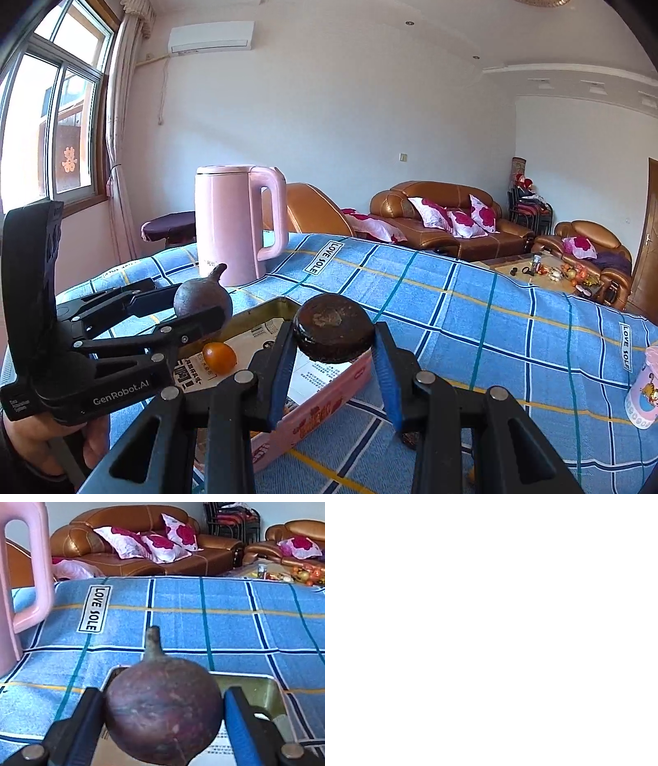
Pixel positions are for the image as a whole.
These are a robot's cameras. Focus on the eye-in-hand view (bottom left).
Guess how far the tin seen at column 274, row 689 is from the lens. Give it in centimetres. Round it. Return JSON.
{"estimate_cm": 24}
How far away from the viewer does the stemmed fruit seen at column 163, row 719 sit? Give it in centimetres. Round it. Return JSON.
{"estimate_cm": 10}
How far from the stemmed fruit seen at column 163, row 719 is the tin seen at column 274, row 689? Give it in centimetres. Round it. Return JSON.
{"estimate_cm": 17}
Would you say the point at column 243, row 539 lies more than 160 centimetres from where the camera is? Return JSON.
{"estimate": true}
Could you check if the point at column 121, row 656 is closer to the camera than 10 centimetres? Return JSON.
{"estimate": false}
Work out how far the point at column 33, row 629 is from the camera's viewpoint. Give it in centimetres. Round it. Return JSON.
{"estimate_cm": 40}
